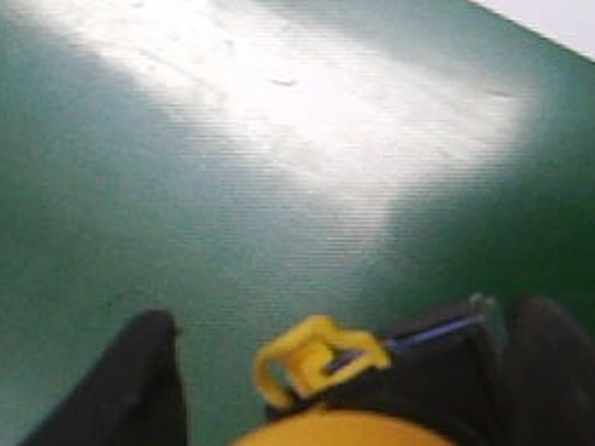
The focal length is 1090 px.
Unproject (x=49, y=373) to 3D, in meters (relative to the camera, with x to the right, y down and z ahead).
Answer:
(-0.057, 0.034, 0.261)

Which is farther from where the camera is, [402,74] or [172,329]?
[402,74]

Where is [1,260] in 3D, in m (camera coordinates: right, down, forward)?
(-0.069, 0.008, 0.262)

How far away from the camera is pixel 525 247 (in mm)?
243

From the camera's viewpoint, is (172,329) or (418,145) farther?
(418,145)

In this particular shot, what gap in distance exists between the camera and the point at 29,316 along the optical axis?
26.1 centimetres

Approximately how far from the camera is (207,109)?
254 millimetres

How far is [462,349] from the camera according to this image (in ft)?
0.430

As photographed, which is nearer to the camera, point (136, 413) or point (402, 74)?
point (136, 413)

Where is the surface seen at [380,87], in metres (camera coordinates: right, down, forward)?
(0.019, -0.031, 0.247)

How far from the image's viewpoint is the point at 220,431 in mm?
255

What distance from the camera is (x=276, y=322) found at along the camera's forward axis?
0.828 ft

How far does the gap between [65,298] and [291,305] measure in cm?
5.3

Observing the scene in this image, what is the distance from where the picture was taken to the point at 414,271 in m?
0.247

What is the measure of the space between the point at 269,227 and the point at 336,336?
0.396ft

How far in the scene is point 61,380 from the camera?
0.260 metres

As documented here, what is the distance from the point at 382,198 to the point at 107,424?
0.532ft

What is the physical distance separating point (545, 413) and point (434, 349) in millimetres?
32

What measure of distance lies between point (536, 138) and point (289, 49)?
6.0 cm

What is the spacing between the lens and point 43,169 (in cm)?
26.0

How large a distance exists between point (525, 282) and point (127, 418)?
164 millimetres
